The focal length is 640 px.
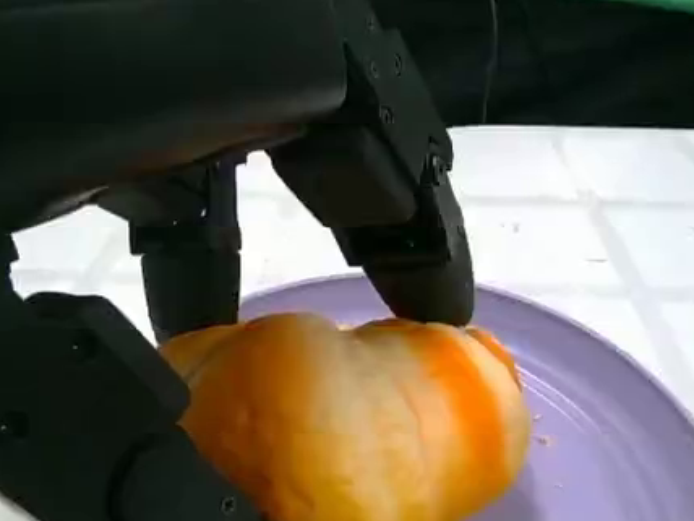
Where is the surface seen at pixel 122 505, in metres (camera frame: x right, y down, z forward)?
(-0.030, 0.033, 0.085)

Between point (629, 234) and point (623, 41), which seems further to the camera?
point (623, 41)

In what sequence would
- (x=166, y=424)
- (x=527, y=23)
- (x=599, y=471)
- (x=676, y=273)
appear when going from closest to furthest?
1. (x=166, y=424)
2. (x=599, y=471)
3. (x=676, y=273)
4. (x=527, y=23)

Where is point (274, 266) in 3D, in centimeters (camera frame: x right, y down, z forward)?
(-3.6, 0.3, 32.0)

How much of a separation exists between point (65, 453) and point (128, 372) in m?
0.013

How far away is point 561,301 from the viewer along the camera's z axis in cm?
29.6

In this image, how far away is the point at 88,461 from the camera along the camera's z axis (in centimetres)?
8.4

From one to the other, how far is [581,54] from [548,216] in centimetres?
32.5

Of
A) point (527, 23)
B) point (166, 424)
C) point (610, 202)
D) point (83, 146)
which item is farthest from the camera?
point (527, 23)

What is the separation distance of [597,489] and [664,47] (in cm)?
53.7

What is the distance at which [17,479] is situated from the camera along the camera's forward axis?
3.02 inches

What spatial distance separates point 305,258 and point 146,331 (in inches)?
3.43

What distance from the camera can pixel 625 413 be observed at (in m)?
0.213

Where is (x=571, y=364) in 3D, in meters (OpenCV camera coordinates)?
(0.083, 0.038, 0.232)

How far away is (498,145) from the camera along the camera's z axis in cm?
44.4

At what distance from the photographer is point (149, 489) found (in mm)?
89

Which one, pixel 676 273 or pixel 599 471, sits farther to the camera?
pixel 676 273

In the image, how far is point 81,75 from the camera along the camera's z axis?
0.202 feet

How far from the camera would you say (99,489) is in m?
0.085

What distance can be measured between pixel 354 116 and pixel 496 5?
542 mm

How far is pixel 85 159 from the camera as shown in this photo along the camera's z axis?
6.3 cm

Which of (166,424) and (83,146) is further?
(166,424)

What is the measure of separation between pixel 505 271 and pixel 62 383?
0.263 meters
